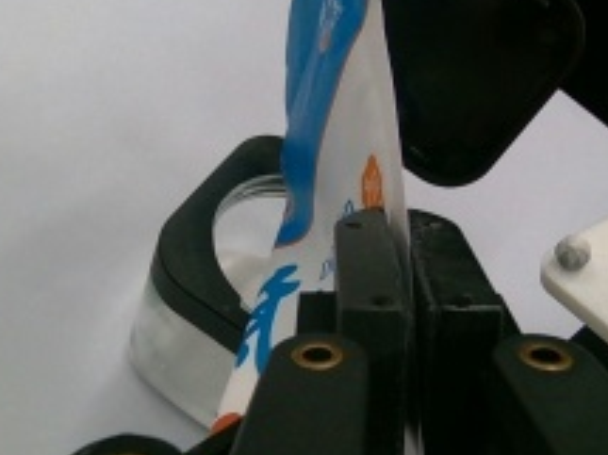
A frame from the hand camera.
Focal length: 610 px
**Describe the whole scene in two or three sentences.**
A black gripper is pinching a thin white and blue packet between its two jaws. Behind the packet is a clear container with a black rim, resting on a pale surface. Other black parts and a white piece with a grey knob show at the right.

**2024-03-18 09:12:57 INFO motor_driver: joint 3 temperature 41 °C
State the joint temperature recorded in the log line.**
The recorded temperature of joint 3 is 41 °C.

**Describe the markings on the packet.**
It has a blue area, blue brush-like lettering and a small orange mark on a white background.

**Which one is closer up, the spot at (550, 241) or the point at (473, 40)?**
The point at (473, 40)

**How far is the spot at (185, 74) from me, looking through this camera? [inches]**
About 13.1 in

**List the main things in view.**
Black gripper, printed packet, clear container with black rim, white piece with grey knob

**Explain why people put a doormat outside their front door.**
People use a doormat to wipe dirt and water off their shoes before going inside.

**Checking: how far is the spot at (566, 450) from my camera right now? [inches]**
About 2.2 in

